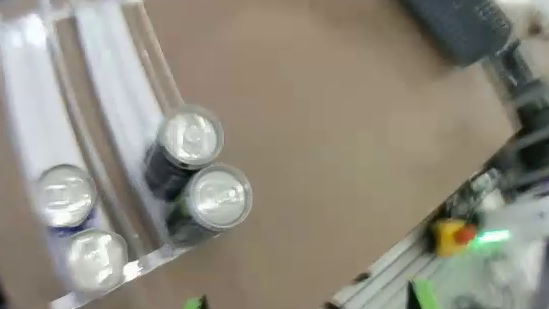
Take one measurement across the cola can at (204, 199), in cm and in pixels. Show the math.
Actual span ≈ 5.1 cm
Opposite edges: (194, 175), (219, 233)
Span in the image = √((219 − 194)² + (233 − 175)²) = 63 px
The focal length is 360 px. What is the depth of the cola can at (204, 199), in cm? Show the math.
Distance = focal length × actual span ÷ span in the image = 360 × 5.1 ÷ 63 = 29.1 cm
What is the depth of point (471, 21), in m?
0.714
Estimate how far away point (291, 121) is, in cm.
53.0
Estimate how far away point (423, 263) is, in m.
0.787
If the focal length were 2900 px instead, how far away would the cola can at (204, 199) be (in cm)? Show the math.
Distance = focal length × actual span ÷ span in the image = 2900 × 5.1 ÷ 63 = 234.8 cm
